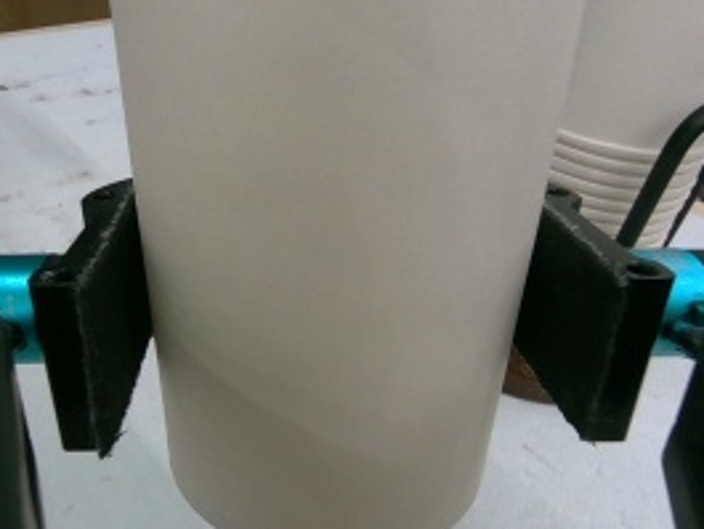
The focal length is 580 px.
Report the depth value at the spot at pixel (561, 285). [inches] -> 3.5
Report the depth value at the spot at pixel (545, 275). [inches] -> 3.7
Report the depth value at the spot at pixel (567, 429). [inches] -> 9.6
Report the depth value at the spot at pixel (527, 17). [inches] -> 2.6
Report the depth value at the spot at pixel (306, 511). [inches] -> 3.4
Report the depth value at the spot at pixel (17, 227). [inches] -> 11.6
